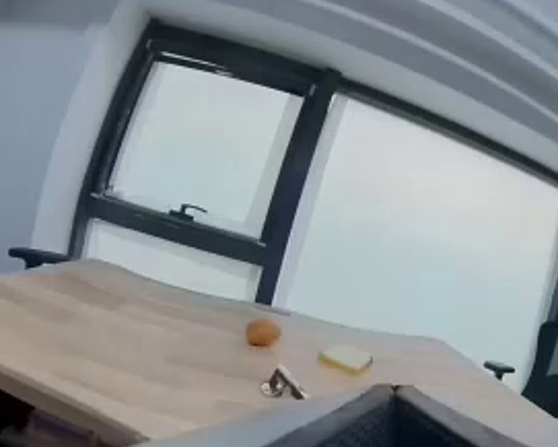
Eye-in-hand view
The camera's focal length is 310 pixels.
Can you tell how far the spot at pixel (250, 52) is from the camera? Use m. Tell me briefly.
It's 1.40 meters away.

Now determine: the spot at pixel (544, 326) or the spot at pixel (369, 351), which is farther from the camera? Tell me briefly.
I think the spot at pixel (544, 326).

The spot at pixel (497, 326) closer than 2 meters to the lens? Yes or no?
yes

